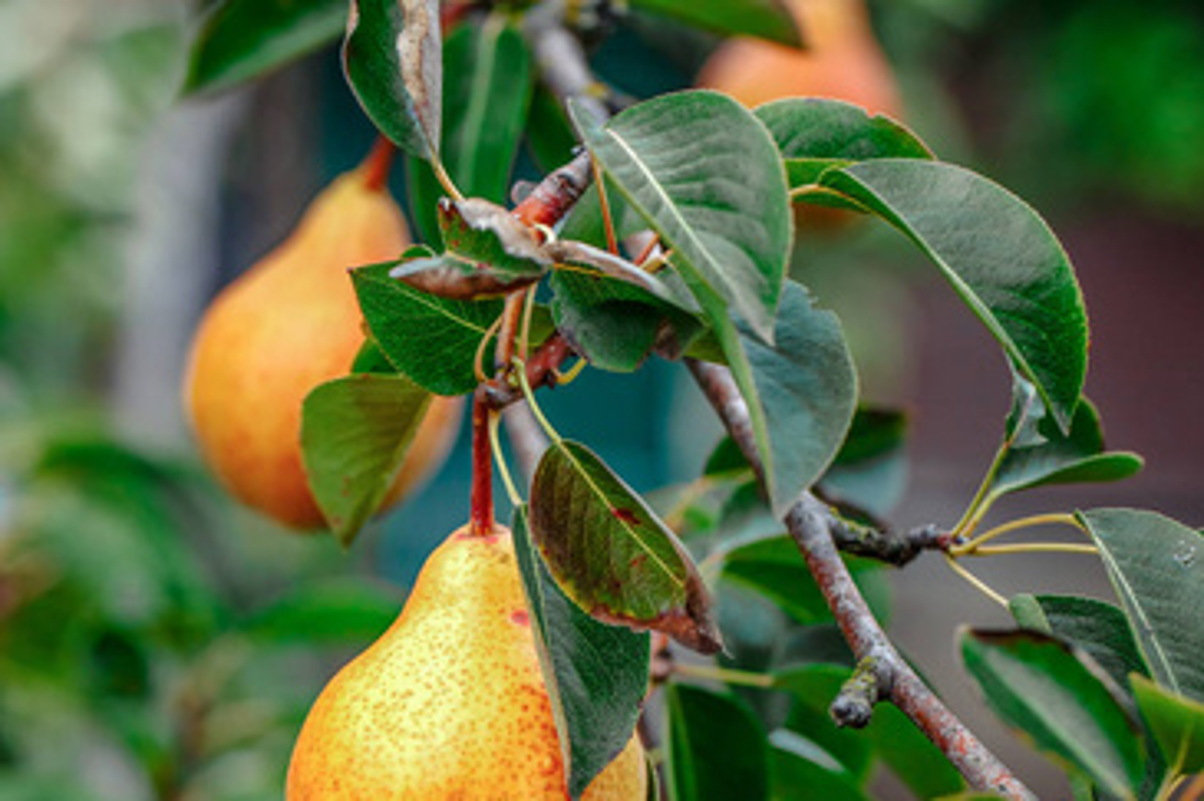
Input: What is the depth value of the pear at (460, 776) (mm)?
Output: Looks like 466 mm.
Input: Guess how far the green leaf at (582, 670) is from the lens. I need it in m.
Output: It's 0.464 m away.
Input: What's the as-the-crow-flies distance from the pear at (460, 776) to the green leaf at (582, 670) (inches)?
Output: Around 1.4 in.
